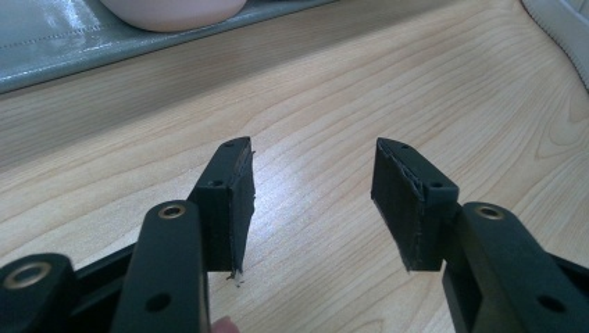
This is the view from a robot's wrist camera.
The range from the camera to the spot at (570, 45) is 29.6cm.
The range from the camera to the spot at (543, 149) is 22.6cm.
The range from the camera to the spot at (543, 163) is 21.8cm.
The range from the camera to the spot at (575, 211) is 20.1cm.
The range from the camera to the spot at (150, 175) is 14.8cm.
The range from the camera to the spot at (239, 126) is 17.4cm.
